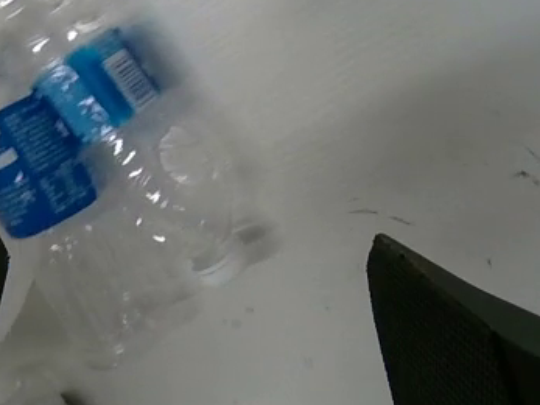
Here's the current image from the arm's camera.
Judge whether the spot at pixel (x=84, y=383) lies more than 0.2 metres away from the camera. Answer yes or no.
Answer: Yes.
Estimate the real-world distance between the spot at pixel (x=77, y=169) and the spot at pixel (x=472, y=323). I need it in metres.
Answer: About 0.278 metres apart.
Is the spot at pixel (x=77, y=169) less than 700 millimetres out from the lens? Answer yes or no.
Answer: Yes.
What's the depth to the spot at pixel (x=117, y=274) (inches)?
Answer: It's about 15.9 inches away.
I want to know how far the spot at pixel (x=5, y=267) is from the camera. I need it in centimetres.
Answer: About 14.8 centimetres from the camera.
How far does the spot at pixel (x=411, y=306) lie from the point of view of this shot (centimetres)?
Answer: 11.8 centimetres from the camera.
